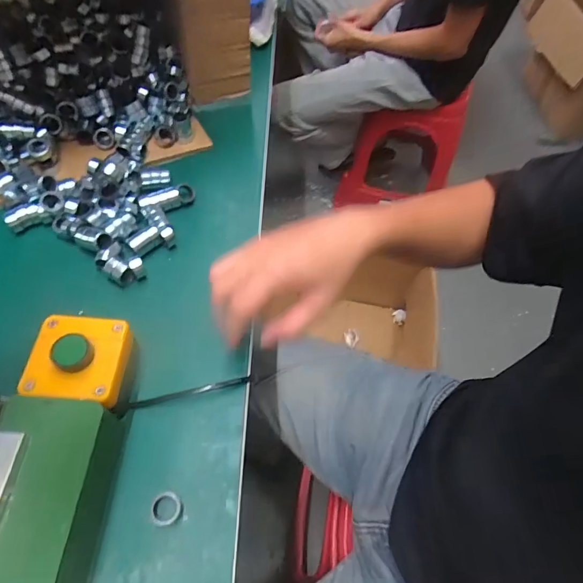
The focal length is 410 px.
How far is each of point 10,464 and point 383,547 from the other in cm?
37.2

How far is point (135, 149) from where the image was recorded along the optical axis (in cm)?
48.8

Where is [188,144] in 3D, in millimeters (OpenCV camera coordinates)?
(-131, -186, 524)

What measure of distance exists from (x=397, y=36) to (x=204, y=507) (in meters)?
1.089

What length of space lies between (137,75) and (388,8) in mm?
918

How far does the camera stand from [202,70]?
20.55 inches

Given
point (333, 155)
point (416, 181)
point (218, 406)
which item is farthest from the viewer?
point (416, 181)

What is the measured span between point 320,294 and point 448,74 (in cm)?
98.6

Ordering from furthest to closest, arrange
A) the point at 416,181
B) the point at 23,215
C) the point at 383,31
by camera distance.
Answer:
1. the point at 416,181
2. the point at 383,31
3. the point at 23,215

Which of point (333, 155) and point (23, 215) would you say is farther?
point (333, 155)

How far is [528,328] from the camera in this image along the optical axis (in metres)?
1.111

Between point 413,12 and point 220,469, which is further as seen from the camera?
point 413,12

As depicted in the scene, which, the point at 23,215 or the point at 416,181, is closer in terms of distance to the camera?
the point at 23,215

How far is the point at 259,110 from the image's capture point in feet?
2.055

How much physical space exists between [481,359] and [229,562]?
102.1cm

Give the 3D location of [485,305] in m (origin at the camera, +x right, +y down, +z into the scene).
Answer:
(0.523, 0.037, 1.116)

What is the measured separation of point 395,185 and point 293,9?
26.74 inches

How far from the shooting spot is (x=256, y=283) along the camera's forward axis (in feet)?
1.036

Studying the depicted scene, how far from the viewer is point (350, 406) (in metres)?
0.530

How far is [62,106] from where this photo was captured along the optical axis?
491mm

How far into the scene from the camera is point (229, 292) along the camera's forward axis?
314mm

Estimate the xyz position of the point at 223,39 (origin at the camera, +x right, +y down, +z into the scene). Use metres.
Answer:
(-0.083, -0.308, 0.505)

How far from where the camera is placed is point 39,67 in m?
0.482
